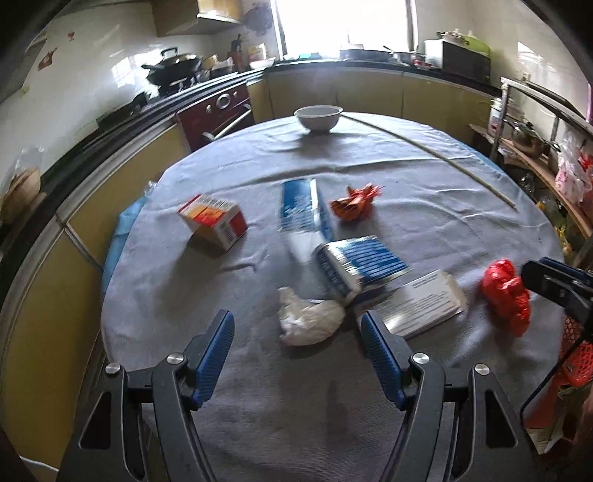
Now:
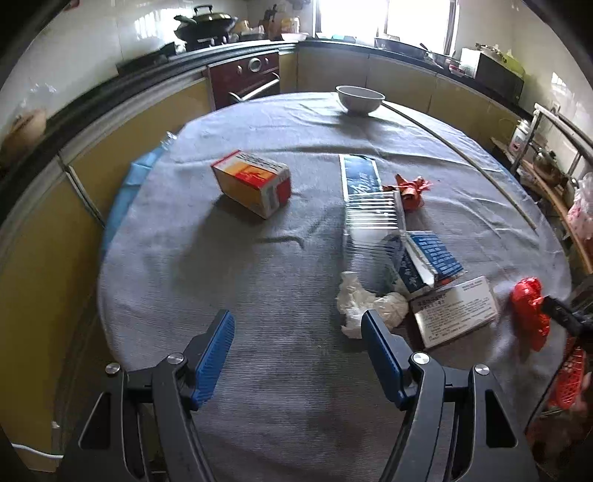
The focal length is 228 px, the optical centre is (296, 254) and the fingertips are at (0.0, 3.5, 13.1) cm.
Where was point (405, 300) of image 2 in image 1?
[339, 306]
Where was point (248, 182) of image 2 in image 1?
[204, 223]
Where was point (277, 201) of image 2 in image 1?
[233, 234]
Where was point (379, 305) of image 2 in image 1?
[305, 314]
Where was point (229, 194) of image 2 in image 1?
[198, 233]
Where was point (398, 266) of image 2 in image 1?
[328, 275]
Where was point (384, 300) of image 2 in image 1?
[309, 309]
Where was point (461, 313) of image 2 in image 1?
[411, 311]
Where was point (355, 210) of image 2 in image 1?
[288, 231]
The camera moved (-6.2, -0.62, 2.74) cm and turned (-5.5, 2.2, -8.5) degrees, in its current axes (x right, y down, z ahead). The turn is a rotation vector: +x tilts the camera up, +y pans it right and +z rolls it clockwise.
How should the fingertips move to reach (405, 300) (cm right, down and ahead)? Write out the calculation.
In image 1: (339, 306)
Lens distortion: too large to triangulate
Estimated depth ≈ 16.0 cm
Right of the camera ≈ 8.5 cm
Down from the camera ≈ 3.6 cm
From the fingertips = (right, down, depth) − fingertips = (8.5, 3.6, 16.0) − (0.0, 3.5, 13.1) = (8.5, 0.1, 2.9) cm
Would the fingertips close on that exact spot? no
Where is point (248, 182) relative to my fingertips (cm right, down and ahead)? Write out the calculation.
In image 1: (204, 223)
Lens distortion: too large to triangulate
Estimated depth ≈ 21.4 cm
Right of the camera ≈ -4.7 cm
Down from the camera ≈ -7.1 cm
From the fingertips = (right, down, depth) − fingertips = (-4.7, -7.1, 21.4) − (0.0, 3.5, 13.1) = (-4.7, -10.6, 8.3) cm
Would the fingertips close on that exact spot? no
